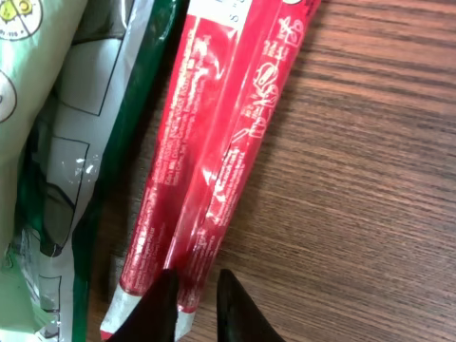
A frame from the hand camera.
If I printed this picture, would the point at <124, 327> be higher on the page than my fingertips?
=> no
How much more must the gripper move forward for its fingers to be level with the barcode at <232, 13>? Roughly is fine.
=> 1 cm
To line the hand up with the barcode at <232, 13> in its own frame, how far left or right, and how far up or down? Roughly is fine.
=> right 1 cm and up 7 cm
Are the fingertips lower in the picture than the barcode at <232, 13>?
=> yes
